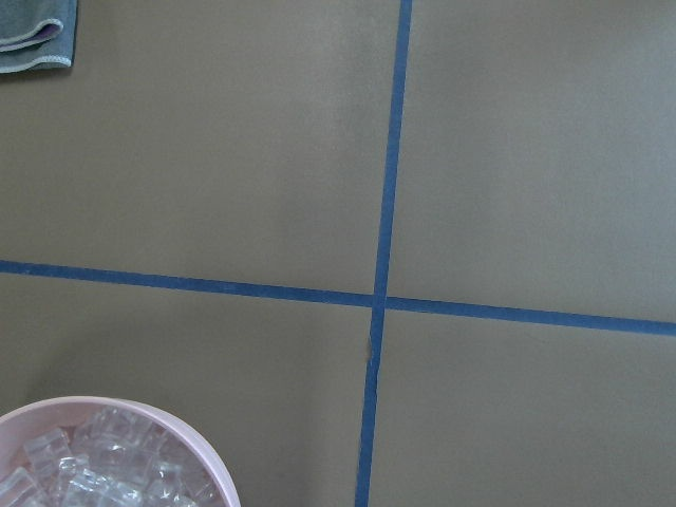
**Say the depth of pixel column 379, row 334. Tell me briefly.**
It's about 385 mm away.

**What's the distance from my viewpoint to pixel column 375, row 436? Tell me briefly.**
The depth is 375 mm.

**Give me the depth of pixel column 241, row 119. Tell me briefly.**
412 mm, roughly.

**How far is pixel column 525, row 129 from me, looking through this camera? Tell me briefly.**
Close to 402 mm.

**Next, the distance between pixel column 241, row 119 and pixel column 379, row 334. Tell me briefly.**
~212 mm

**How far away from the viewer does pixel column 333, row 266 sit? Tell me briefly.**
It's about 393 mm away.

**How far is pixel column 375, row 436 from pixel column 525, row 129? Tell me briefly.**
I'd say 275 mm.

